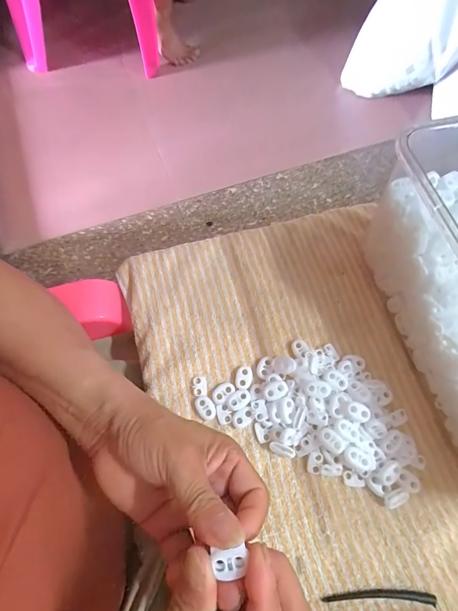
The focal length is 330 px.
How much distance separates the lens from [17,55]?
3.460ft

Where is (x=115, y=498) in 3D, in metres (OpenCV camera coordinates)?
(-0.079, 0.134, 0.228)

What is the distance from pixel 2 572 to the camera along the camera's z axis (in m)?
0.202

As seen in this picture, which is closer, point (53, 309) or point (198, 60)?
point (53, 309)

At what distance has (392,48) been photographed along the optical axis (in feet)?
3.779

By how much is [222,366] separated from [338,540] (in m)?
0.171

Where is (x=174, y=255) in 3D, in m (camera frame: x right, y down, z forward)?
(-0.059, -0.055, 0.357)

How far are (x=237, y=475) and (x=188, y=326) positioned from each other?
150mm

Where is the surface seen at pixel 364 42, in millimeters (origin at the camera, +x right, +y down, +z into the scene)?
(508, -987, 1230)

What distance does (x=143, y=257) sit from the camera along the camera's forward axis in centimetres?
35.4

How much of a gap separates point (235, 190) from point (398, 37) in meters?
0.805

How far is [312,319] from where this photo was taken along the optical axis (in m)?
0.338

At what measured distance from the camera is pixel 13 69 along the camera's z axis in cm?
109.3

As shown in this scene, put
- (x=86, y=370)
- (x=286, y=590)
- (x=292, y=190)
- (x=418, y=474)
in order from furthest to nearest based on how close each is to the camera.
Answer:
1. (x=292, y=190)
2. (x=418, y=474)
3. (x=86, y=370)
4. (x=286, y=590)

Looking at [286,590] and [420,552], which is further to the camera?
[420,552]

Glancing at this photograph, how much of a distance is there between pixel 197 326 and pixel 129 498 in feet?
0.515

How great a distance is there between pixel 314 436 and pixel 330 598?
0.117m

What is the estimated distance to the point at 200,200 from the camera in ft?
3.273

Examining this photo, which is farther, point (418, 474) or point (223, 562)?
point (418, 474)

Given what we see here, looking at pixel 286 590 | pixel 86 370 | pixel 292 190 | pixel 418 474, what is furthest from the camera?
pixel 292 190

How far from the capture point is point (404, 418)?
0.303 m

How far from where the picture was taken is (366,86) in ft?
3.990

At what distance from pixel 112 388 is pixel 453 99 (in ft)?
5.166
